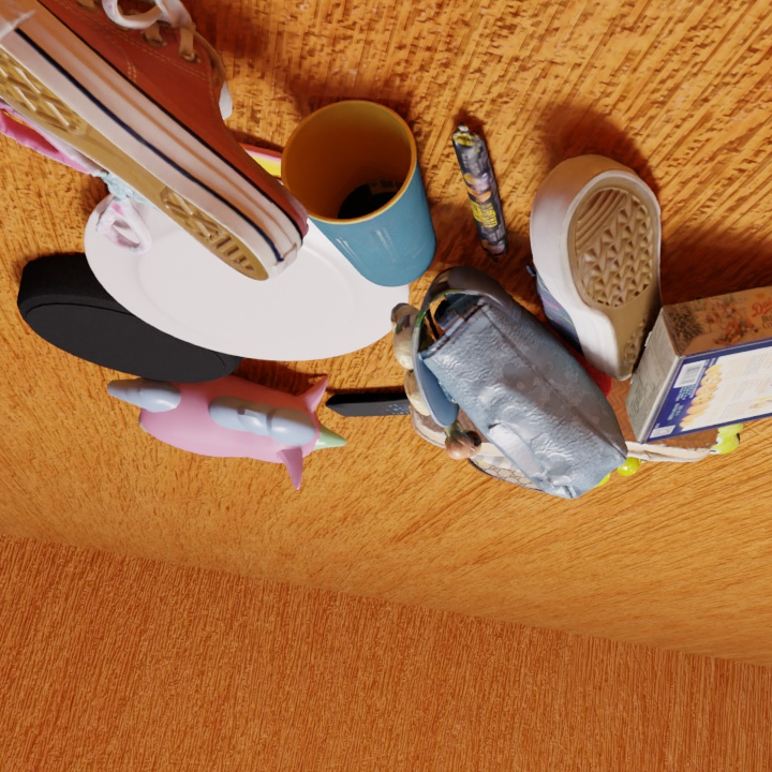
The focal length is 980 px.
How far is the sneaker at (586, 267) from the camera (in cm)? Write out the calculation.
Edges: (600, 155), (600, 370)
Actual span across the view ≈ 14.2 cm
Apparent span = 370 - 155 = 215 px
Depth = focal length · actual span / apparent span = 980 · 14.2 / 215 = 64.7 cm
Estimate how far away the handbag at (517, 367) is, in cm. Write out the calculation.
Edges: (417, 309), (605, 477)
Actual span across the view ≈ 18.4 cm
Apparent span = √((605 - 417)² + (477 - 309)²) = 252 px
Depth = focal length · actual span / apparent span = 980 · 18.4 / 252 = 71.6 cm
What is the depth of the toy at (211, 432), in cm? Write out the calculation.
Edges: (107, 387), (326, 390)
Actual span across the view ≈ 22.9 cm
Apparent span = √((326 - 107)² + (390 - 387)²) = 219 px
Depth = focal length · actual span / apparent span = 980 · 22.9 / 219 = 102.5 cm
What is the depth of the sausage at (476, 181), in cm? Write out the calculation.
Edges: (463, 123), (500, 255)
Actual span across the view ≈ 8.7 cm
Apparent span = √((500 - 463)² + (255 - 123)²) = 137 px
Depth = focal length · actual span / apparent span = 980 · 8.7 / 137 = 62.2 cm
